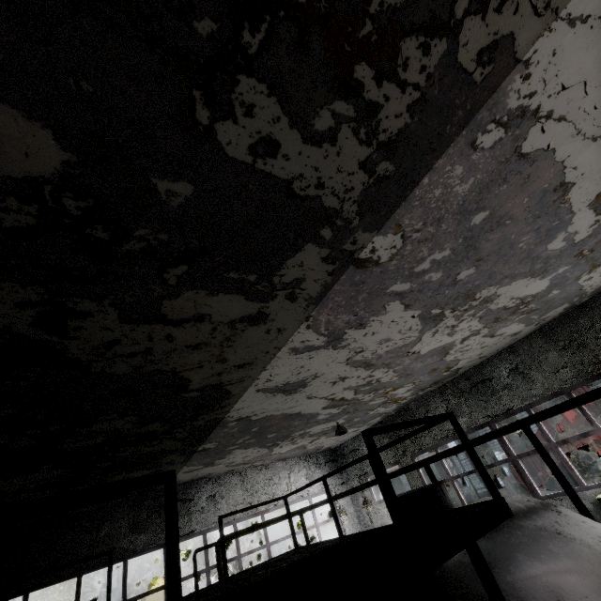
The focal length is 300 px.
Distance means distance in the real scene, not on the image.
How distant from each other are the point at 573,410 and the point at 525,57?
1893 centimetres

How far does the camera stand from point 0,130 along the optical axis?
198 cm

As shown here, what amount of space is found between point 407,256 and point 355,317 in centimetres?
153

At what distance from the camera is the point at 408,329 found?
664 centimetres

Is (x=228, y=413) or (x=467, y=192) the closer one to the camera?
(x=467, y=192)

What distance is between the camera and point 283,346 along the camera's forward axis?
18.3 feet

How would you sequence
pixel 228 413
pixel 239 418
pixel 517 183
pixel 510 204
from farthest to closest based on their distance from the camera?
pixel 239 418, pixel 228 413, pixel 510 204, pixel 517 183

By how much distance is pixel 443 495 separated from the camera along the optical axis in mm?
4102

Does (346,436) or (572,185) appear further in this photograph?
(346,436)

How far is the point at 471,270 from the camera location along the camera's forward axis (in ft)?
17.7

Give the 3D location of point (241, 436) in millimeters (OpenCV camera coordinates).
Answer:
(-1868, 4318, 9562)

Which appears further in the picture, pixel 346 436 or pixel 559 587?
pixel 346 436

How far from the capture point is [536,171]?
150 inches

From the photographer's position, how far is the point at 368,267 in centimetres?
438

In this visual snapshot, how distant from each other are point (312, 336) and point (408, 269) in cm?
208

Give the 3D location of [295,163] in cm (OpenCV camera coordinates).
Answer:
(-5, -126, 277)

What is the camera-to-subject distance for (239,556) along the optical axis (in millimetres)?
12234

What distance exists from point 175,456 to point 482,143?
10536mm

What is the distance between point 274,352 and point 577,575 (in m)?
4.54

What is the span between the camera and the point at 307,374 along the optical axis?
276 inches

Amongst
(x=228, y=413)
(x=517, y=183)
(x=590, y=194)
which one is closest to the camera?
(x=517, y=183)

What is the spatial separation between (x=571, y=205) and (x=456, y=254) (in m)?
1.85

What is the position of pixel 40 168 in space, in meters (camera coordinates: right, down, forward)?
(-1.91, -0.97, 2.21)
